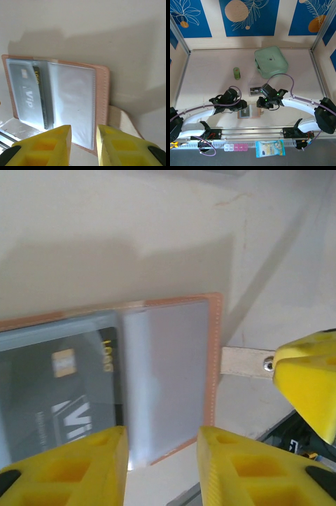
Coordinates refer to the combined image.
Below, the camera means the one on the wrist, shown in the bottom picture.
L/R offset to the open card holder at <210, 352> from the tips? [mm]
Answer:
Looks like 33 mm right.
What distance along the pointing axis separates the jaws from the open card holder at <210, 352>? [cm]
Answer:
9.4 cm in the pointing direction.
